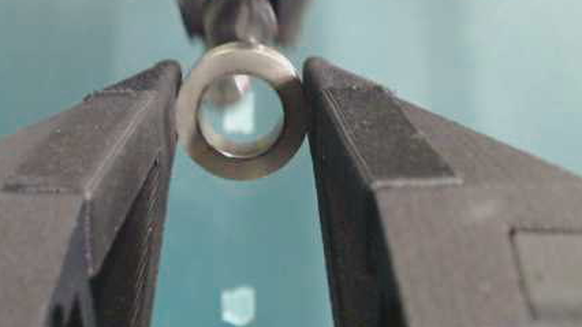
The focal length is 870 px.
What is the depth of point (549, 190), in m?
0.096
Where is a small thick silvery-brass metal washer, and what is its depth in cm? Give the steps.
Pixel: (231, 159)
Opposite edges: (176, 111), (306, 111)
Size in the image = 306 - 176 = 130 px
Actual size ~ 2.2 cm
Depth = focal length * actual size / size in the image = 870 * 2.2 / 130 = 14.7 cm
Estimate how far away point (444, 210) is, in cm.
9.4
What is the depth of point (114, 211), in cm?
10.4
